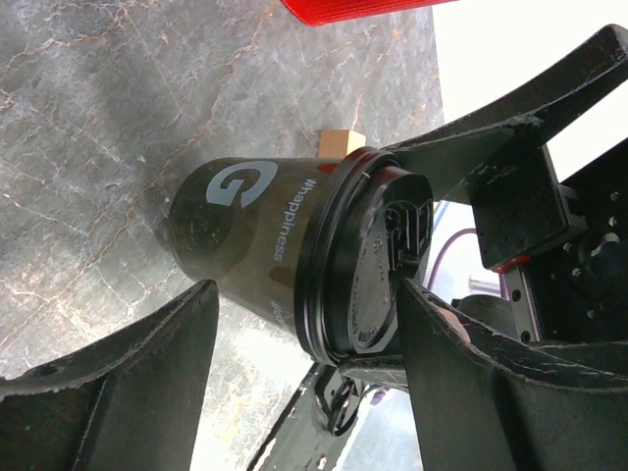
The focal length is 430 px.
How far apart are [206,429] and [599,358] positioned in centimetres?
21.3

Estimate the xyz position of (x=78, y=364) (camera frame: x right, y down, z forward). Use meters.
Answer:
(-0.044, 0.024, 0.078)

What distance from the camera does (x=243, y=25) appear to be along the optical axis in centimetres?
23.6

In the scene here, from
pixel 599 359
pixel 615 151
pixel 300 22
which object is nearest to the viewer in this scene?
pixel 599 359

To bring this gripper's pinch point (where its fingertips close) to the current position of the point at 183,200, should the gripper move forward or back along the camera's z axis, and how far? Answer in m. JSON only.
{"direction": "forward", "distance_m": 0.049}

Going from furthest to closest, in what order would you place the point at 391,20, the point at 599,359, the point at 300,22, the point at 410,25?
the point at 410,25, the point at 391,20, the point at 300,22, the point at 599,359

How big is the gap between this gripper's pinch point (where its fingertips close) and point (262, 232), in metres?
0.027

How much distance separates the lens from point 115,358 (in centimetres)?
8.1

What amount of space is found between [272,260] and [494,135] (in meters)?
0.109

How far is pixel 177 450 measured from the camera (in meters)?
0.102

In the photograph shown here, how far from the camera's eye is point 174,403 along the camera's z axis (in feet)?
0.326

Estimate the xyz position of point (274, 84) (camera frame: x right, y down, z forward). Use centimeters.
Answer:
(-2.5, -9.4, 26.4)

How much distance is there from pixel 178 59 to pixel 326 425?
313mm

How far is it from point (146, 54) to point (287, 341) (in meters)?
0.209

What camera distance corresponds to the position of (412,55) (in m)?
0.432

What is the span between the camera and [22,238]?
0.159 metres

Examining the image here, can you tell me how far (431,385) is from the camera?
0.343 ft

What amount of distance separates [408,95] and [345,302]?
0.347 meters

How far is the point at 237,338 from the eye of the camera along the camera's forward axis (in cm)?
26.7

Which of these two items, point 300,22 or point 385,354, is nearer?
point 385,354

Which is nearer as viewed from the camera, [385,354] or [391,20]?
[385,354]

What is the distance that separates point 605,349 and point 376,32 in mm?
318

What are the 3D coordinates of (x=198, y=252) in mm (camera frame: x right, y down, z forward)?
(-50, 8, 185)

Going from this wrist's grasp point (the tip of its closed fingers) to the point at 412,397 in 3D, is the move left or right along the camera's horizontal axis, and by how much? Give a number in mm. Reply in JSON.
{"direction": "right", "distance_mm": 32}

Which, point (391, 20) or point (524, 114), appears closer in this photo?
point (524, 114)

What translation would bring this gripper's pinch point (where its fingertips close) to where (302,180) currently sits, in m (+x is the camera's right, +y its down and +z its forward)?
(-0.001, -0.040, 0.008)

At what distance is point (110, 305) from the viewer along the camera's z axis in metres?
0.192
